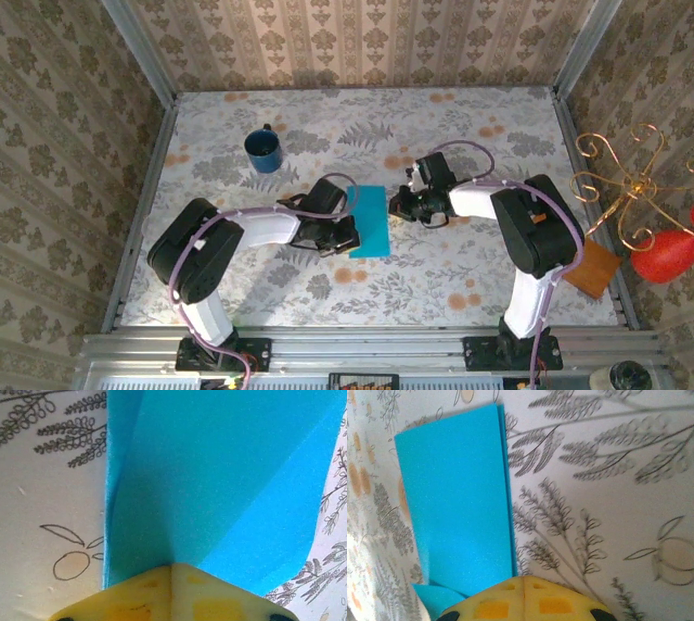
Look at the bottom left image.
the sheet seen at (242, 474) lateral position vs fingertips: right by 2.1cm
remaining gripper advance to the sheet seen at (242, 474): 1.4cm
